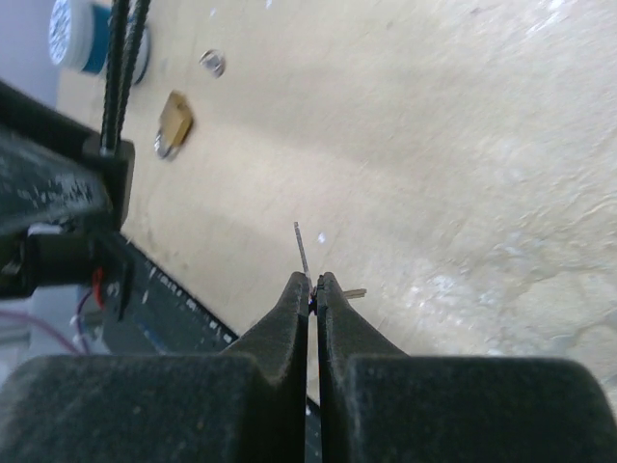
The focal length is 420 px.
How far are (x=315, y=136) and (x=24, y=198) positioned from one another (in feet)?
0.508

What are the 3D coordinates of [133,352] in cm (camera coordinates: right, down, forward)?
(-17.7, 12.3, 42.5)

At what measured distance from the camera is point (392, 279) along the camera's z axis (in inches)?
8.49

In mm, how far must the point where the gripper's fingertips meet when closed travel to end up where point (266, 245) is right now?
142

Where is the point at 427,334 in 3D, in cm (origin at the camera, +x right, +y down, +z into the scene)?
(5.8, 5.0, 20.2)

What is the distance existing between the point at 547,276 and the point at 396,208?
76 millimetres

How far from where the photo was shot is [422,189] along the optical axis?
203mm

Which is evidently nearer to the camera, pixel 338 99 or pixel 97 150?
pixel 97 150

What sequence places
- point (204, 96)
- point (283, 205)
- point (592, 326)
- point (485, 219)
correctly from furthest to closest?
point (204, 96), point (283, 205), point (485, 219), point (592, 326)

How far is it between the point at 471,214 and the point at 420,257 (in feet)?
0.107

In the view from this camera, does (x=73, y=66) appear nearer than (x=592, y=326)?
No

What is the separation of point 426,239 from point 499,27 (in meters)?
0.097

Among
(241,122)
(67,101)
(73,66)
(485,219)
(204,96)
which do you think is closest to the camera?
(485,219)

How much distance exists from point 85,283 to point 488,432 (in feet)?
1.717

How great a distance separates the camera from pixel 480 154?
18.3cm

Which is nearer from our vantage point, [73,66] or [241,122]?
[241,122]

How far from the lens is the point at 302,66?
0.261m

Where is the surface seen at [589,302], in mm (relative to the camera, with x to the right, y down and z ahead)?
(106, 27, 153)

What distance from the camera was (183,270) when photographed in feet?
1.209

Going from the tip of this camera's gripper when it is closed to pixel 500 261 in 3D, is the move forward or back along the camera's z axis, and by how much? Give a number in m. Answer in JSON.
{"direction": "forward", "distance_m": 0.027}

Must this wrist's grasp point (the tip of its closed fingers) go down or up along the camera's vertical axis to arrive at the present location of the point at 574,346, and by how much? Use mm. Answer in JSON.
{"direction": "down", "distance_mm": 27}

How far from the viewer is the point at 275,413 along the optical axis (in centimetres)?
4.8

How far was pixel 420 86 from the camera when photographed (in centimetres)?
20.3

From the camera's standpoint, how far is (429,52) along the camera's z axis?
0.200 m

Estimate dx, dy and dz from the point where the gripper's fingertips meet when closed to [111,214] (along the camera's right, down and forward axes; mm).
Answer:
(-79, -24, 15)

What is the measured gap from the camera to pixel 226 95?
1.049ft

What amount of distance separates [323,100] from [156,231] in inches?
9.14
